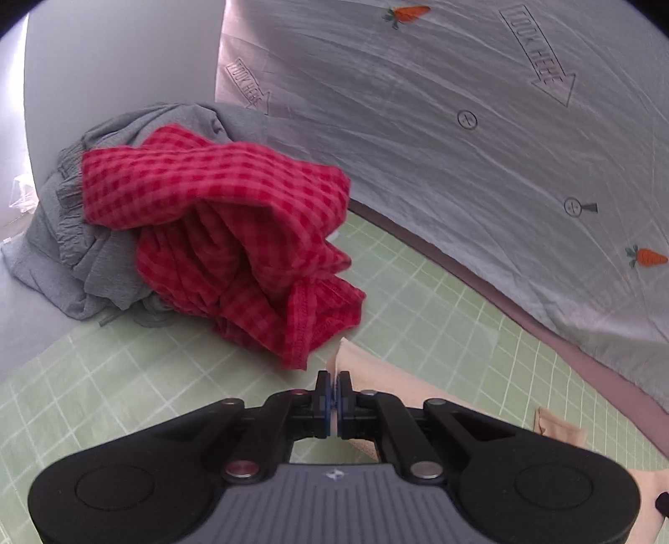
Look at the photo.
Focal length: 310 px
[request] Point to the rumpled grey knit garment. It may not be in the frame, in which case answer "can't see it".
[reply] x=83, y=251
